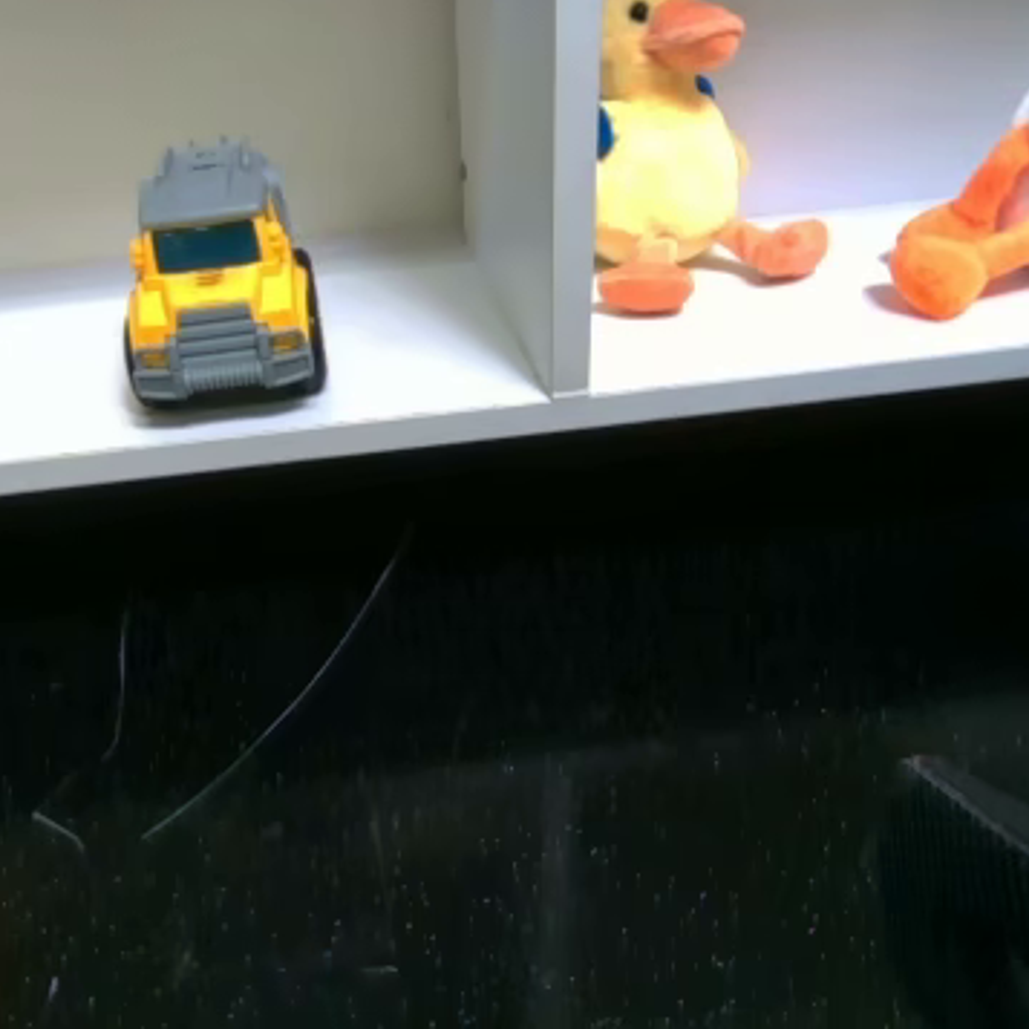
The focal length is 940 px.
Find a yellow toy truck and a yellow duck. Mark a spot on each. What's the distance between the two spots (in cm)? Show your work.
Yellow toy truck: at (223, 335), depth ~ 28.2 cm
Yellow duck: at (673, 154), depth ~ 34.1 cm
Difference in the image plane ~ 17.3 cm
Depth difference = 34.1 - 28.2 = 5.9 cm
Distance = sqrt(difference in the image plane**2 + depth difference**2) = sqrt(17.3**2 + 5.9**2) = 18.3 cm
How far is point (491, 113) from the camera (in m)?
0.342
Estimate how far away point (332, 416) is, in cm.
30.0
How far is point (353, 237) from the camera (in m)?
0.451
